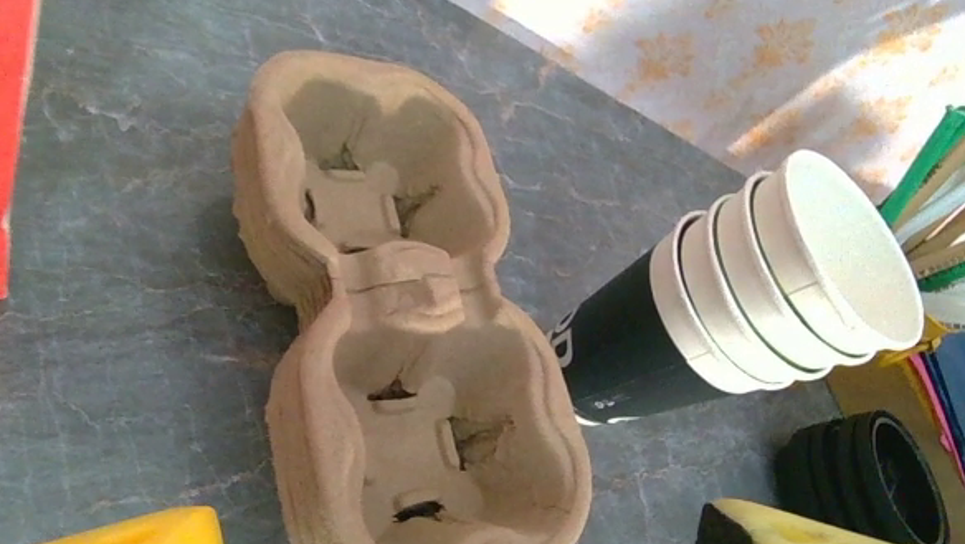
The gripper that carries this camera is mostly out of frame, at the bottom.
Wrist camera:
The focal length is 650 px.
- Need the left-right offset of the carrier seen at [407, 394] wrt the fingertips.
- Roughly 0.020 m left for the carrier seen at [407, 394].
- Camera distance of the carrier seen at [407, 394]?
- Depth: 0.266 m.
